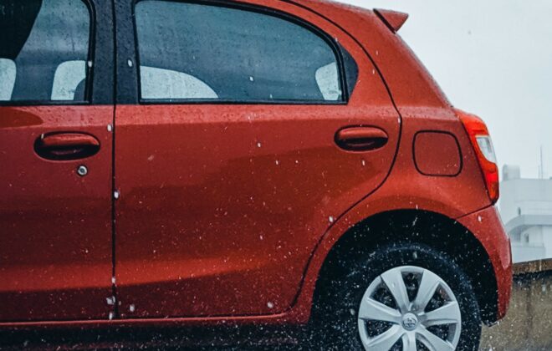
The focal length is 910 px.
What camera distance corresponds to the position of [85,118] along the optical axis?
3.61 m

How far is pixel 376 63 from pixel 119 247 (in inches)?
54.8

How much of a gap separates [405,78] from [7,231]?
1.81m

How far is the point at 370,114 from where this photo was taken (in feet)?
12.6

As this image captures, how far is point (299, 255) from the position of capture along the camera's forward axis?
369cm

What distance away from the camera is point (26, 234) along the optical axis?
3.50m

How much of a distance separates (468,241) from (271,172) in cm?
91

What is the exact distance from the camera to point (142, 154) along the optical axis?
3.60 metres

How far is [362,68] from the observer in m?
3.96

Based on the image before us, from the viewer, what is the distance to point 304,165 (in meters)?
3.71

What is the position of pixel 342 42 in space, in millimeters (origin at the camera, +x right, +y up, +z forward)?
(292, 586, 3977)

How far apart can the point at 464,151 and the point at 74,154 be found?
1.64 m

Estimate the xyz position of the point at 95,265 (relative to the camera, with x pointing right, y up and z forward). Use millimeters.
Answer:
(-703, -351, 3529)

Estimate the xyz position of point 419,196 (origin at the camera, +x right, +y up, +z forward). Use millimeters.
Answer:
(597, -89, 3766)

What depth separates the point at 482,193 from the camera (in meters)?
3.88

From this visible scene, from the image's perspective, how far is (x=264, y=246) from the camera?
3654mm

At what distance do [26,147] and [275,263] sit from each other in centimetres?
109

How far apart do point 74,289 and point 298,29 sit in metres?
1.45
